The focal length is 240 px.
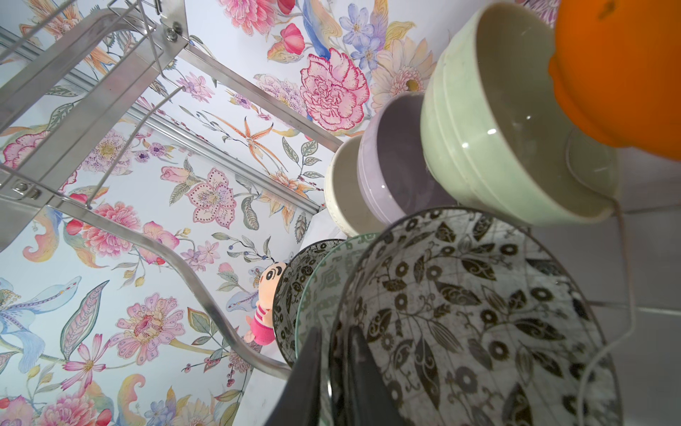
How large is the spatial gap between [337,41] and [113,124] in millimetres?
285

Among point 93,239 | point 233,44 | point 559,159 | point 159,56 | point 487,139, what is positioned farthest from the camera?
point 93,239

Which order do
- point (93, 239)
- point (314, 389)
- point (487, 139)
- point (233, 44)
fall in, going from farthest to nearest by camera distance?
point (93, 239) > point (233, 44) > point (487, 139) > point (314, 389)

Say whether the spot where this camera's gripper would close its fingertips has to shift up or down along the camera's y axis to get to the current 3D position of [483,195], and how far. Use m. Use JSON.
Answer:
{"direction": "up", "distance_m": 0.053}

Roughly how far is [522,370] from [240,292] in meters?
0.725

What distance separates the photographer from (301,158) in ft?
2.073

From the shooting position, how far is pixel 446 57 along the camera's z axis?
4.57 inches

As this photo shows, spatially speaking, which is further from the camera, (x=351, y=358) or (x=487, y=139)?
(x=487, y=139)

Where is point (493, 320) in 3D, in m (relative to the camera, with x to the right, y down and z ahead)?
(0.088, 0.060, 0.128)

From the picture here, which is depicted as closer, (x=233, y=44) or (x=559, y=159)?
(x=559, y=159)

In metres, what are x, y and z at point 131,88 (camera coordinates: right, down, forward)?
(-0.195, -0.103, 0.231)

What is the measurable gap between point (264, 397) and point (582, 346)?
0.553 m

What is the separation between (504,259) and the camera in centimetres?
11.9

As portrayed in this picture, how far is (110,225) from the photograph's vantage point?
20.8 centimetres

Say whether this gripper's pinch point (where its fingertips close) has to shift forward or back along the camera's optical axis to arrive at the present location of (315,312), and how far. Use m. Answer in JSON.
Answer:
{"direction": "forward", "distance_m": 0.052}

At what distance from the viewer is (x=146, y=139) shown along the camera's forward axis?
27.35 inches

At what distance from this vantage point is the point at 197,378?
0.629 metres

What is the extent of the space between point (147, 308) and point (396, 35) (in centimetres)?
79.2

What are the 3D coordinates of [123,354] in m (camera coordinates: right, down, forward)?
(-0.508, 0.350, 0.580)

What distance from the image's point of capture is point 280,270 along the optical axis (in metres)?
0.566

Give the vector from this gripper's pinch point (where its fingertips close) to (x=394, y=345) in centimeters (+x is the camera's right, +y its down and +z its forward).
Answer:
(3.3, 1.8, 2.6)

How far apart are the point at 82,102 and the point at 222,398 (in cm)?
73.0

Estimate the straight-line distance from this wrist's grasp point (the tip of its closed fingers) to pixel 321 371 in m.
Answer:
0.019

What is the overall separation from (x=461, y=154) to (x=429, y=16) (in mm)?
252

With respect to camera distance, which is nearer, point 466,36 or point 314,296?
point 466,36

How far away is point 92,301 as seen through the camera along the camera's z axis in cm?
57.6

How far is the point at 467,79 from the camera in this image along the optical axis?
0.100 meters
